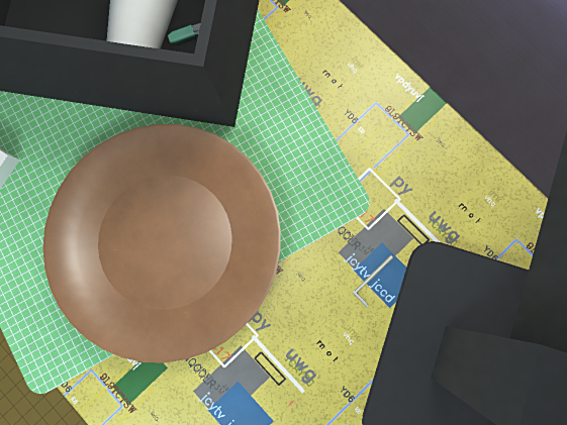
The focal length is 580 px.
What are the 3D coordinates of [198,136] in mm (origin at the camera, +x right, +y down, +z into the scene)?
(-93, -83, 640)

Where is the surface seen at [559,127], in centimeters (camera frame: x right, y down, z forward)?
(49.5, -15.3, 103.5)

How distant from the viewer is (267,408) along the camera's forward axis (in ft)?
1.994

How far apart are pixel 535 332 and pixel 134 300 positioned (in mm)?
403

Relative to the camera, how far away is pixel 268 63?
0.665 metres

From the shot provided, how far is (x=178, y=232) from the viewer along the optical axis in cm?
63.9

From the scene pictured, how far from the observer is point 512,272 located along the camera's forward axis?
0.601m

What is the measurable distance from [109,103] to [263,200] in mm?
204

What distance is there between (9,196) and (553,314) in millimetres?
568

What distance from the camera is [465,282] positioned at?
0.603 m

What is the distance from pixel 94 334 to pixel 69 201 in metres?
0.147

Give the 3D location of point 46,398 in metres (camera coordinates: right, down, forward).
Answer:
(-0.611, 0.481, 1.516)

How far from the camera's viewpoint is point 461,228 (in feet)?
2.040

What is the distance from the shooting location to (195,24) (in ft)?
2.183

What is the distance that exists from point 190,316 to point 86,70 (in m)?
0.268

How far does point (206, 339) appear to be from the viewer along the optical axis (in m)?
0.606

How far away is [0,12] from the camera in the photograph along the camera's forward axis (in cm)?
68.1

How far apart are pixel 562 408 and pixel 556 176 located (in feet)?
0.730
